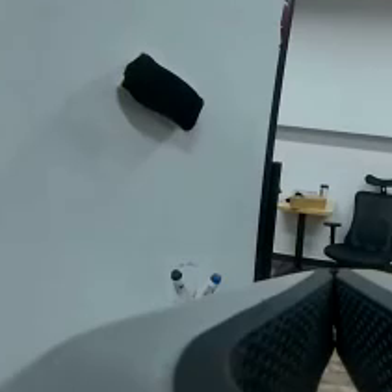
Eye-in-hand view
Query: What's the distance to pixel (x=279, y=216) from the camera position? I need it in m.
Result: 2.84 m
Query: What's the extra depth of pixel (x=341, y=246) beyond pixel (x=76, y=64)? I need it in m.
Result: 1.90 m
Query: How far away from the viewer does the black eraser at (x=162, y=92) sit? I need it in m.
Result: 0.37 m
